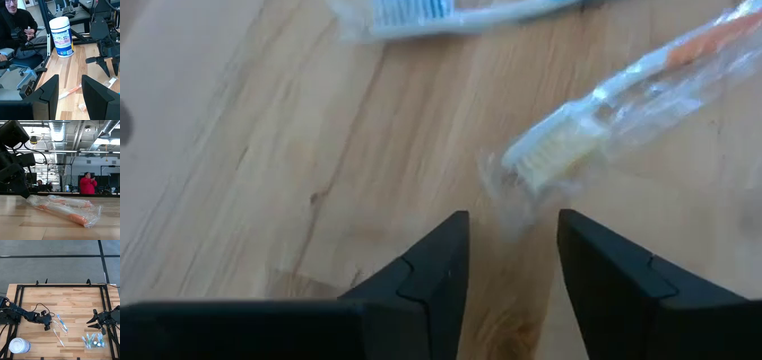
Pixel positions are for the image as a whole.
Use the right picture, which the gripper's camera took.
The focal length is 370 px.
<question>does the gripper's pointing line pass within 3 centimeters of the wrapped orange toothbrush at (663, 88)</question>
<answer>No</answer>
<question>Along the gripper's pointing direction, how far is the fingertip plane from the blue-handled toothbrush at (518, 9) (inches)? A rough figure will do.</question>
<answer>Still 2 inches.</answer>
